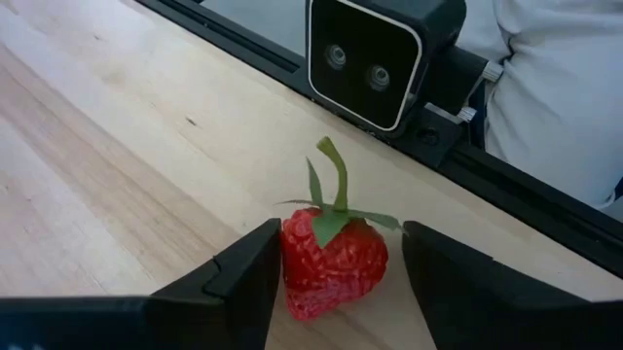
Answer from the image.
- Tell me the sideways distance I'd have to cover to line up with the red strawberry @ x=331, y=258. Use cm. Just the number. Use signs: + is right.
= -0.5
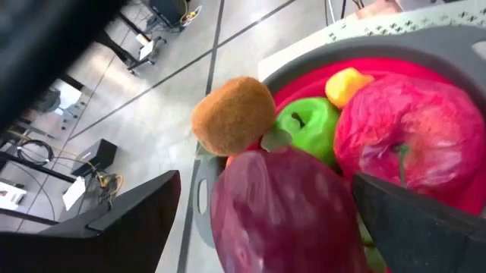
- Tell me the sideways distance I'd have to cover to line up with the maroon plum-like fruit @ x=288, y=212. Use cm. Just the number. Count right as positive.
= 0.7
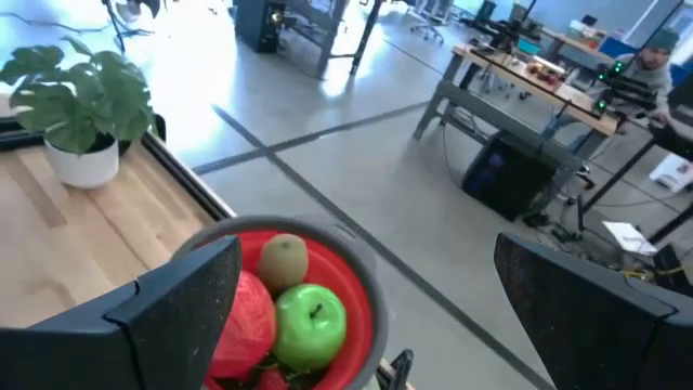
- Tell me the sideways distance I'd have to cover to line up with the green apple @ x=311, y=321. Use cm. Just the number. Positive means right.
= -4.1
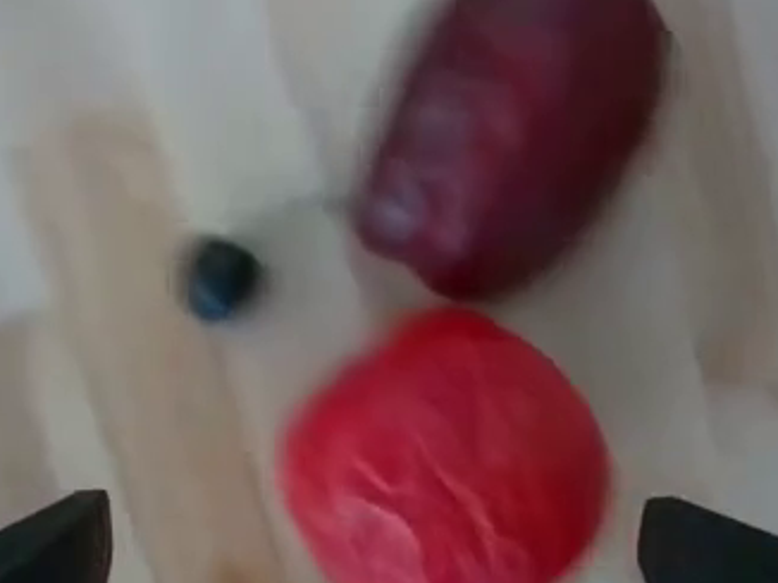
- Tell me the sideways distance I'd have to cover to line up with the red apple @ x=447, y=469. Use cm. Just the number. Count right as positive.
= 1.9
